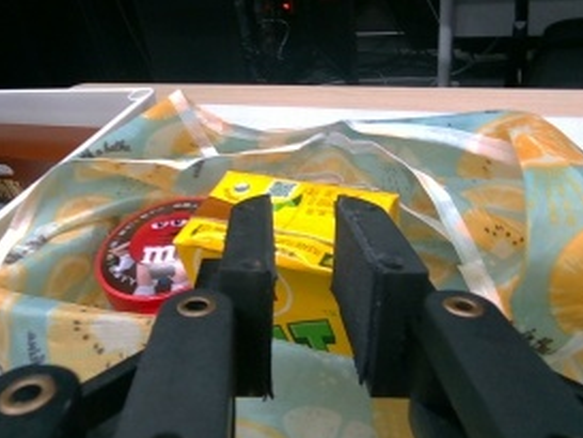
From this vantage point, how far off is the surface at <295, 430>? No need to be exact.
About 5 in.
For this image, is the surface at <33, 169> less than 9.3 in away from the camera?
Nope.
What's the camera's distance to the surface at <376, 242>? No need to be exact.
About 3 in.
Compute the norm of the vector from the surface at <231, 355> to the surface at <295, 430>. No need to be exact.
About 3 in.
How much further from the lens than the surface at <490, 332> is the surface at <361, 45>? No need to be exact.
About 82 in.
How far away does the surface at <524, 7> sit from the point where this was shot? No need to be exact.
About 34 in.
